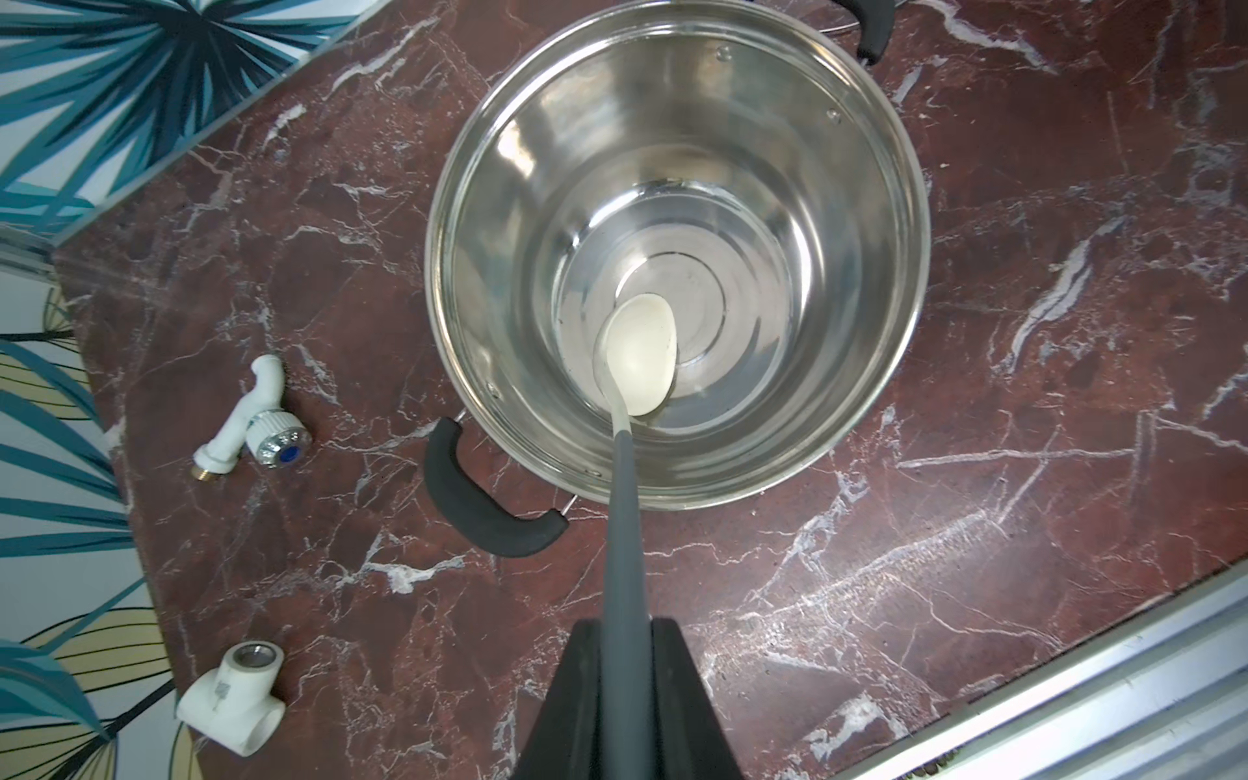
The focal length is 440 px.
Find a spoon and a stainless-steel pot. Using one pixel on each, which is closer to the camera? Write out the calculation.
Spoon: pixel (637, 358), depth ≈ 29.6 cm
Stainless-steel pot: pixel (878, 202), depth ≈ 23.1 cm
Depths: 23.1 < 29.6
Answer: stainless-steel pot
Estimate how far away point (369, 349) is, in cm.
37.8
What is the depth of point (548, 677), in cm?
32.4
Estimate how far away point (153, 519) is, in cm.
39.0
